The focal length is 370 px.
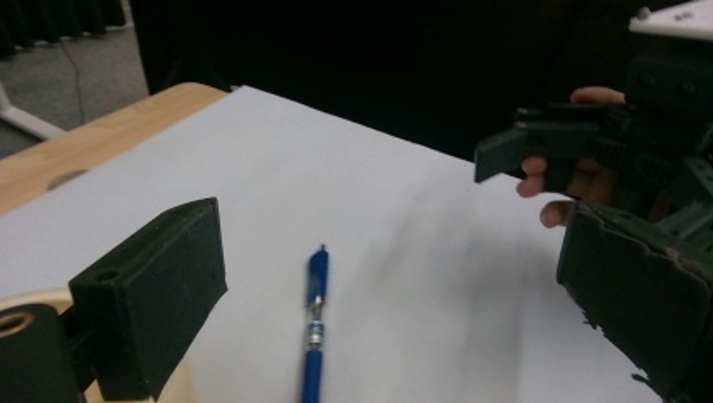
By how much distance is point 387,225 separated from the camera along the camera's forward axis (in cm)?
34.5

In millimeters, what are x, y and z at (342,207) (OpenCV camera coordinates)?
(-14, 5, 354)

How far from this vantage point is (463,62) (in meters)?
0.897

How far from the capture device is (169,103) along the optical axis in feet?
1.587

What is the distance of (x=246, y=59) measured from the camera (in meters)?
1.248

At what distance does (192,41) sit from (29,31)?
3.850 feet

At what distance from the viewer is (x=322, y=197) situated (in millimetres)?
360

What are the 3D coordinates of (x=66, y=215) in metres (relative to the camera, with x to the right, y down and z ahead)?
(-0.233, 0.011, 0.291)

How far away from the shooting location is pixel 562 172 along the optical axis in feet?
0.786

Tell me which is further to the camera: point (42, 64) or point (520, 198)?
point (42, 64)

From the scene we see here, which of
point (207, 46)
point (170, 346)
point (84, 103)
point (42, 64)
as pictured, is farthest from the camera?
point (42, 64)

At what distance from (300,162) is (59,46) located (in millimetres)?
2257

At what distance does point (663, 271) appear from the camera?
63 millimetres

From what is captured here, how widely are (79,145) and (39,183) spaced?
6.7 centimetres

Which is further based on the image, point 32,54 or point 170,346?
point 32,54

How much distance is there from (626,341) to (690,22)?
0.635ft

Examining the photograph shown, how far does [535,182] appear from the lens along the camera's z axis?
240mm

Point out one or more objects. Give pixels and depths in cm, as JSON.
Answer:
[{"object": "pen", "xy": [313, 323], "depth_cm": 25.0}]
